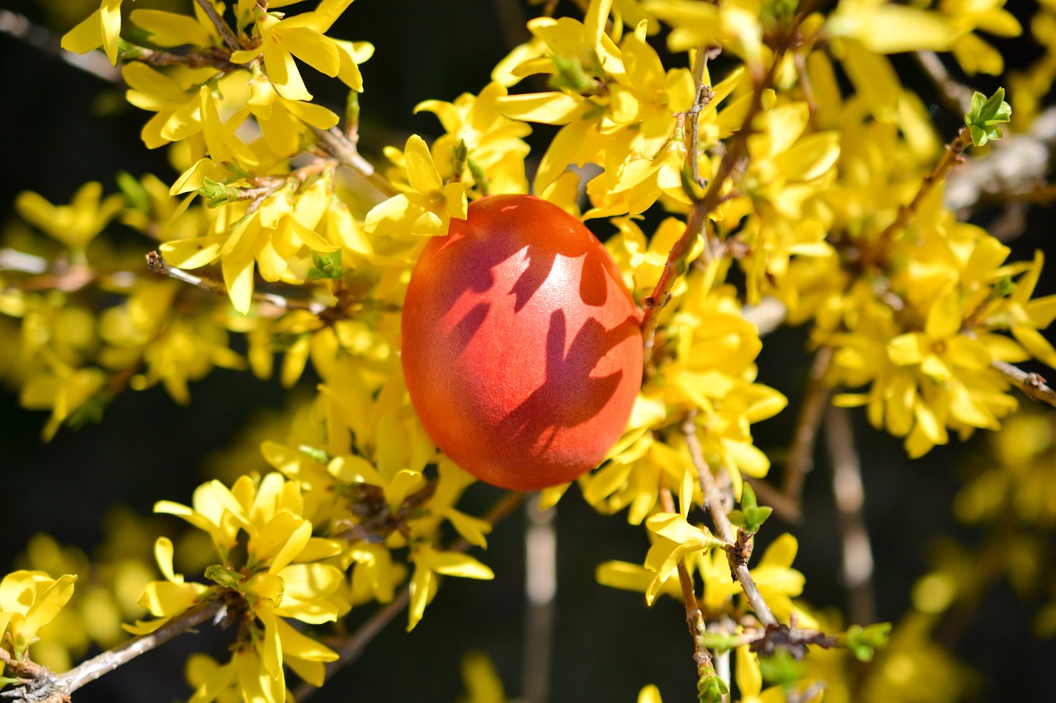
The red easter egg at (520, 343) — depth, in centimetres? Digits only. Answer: 21.8
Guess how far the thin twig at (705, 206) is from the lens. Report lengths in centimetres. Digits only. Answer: 19.6
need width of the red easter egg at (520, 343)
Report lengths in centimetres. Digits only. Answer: 4.5
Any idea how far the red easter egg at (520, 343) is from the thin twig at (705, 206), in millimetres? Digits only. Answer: 45
